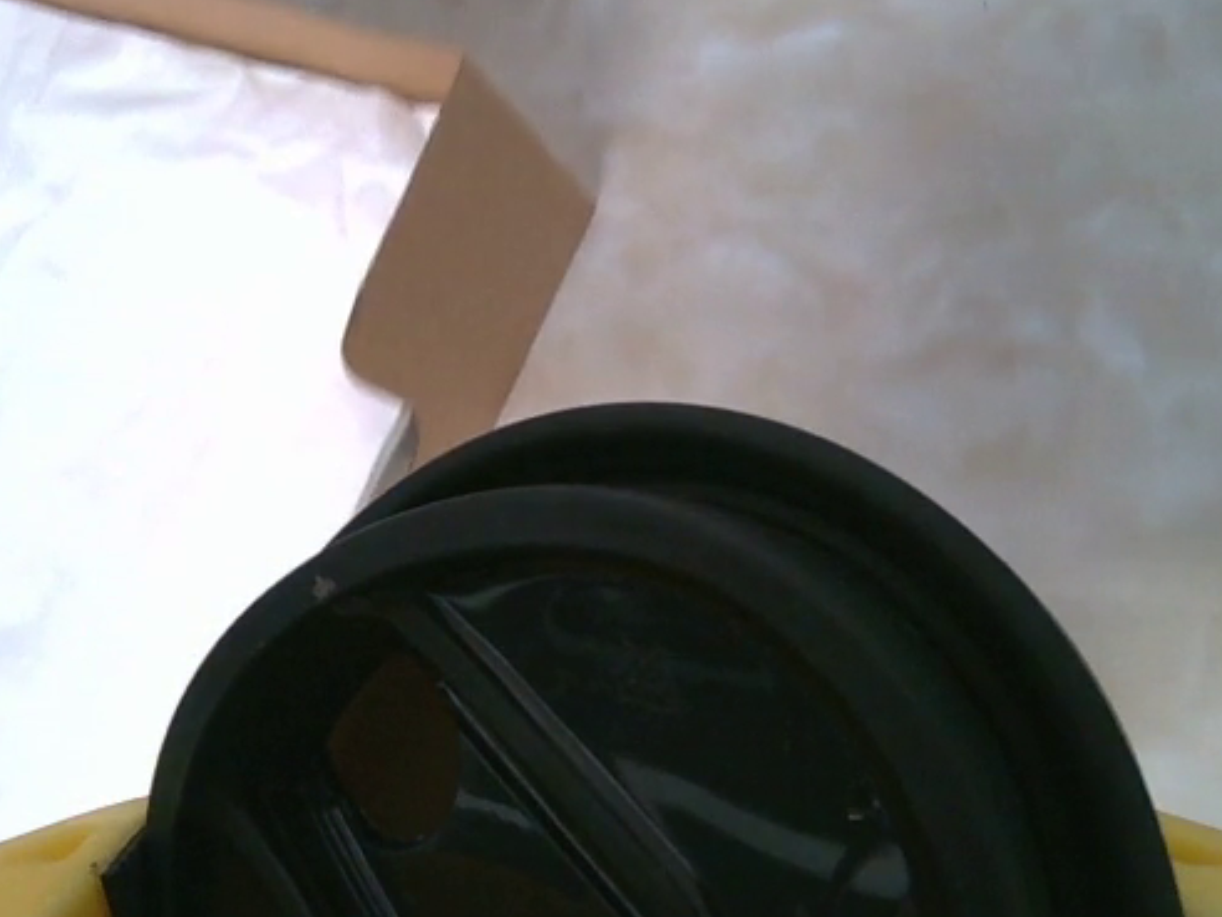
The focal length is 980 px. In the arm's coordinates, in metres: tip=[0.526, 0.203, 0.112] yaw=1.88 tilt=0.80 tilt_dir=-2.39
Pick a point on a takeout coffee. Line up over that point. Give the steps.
Takeout coffee: pixel (674, 801)
Going straight down, the gripper lands at: (630, 856)
Error right in the picture ≈ 0.011 m
Error up in the picture ≈ 0.006 m
Picture right, in the arm's axes = (cos(yaw), sin(yaw)) = (cos(1.88), sin(1.88)) = (-0.304, 0.953)
Picture up, in the arm's axes = (-sin(yaw), cos(yaw)) = (-0.953, -0.304)
Move = error right × picture right + error up × picture up = 0.011 × (-0.304, 0.953) + 0.006 × (-0.953, -0.304) = (-0.009, 0.009) m
Goal = tip + move = (0.526, 0.203) + (-0.009, 0.009) = (0.517, 0.212) m
Distance to move = √((-0.009)² + 0.009²) = 0.013 m
Already lined up (within 0.02 m)? 0.013 < 0.02, so yes
